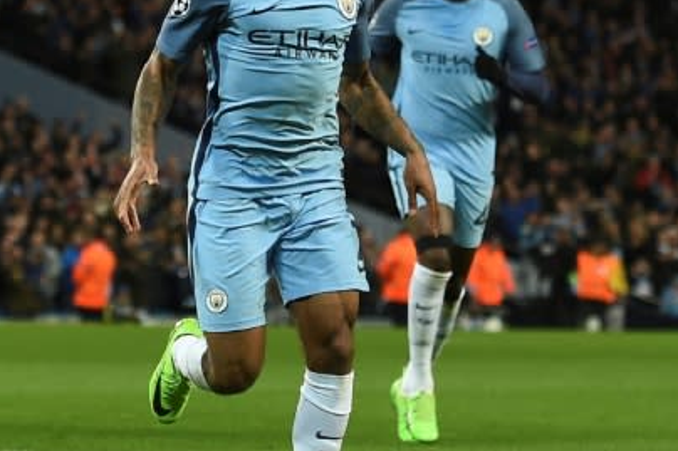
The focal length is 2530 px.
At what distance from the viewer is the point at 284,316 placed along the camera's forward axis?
34.8 m

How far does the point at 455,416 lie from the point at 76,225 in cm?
1842

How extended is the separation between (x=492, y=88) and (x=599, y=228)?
19.7 m

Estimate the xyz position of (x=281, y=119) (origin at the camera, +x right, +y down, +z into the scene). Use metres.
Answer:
(-0.19, -0.35, 8.36)

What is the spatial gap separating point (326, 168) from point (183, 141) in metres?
30.9

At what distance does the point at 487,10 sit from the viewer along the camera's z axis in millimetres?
14456

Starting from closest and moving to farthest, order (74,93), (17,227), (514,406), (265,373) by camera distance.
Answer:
(514,406), (265,373), (17,227), (74,93)

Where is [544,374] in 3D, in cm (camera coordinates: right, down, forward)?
(169, 123, 2078)

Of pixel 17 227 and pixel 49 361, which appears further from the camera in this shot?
pixel 17 227

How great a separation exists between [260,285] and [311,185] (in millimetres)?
375

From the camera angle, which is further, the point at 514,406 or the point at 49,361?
the point at 49,361

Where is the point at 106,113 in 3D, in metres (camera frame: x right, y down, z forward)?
(-3.61, -1.75, 39.48)

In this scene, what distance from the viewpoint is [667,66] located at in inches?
1659

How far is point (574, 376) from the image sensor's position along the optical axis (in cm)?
2058

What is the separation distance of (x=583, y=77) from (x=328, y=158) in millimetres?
33269

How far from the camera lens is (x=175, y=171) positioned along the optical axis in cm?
3640

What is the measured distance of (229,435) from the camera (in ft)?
44.9

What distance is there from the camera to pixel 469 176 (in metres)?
14.5

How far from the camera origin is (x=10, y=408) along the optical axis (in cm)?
1579

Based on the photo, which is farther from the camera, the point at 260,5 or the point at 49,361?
the point at 49,361

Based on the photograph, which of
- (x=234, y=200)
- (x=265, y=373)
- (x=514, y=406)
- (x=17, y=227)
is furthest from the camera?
(x=17, y=227)

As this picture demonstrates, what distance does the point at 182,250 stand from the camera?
34.3m

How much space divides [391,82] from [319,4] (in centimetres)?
3220
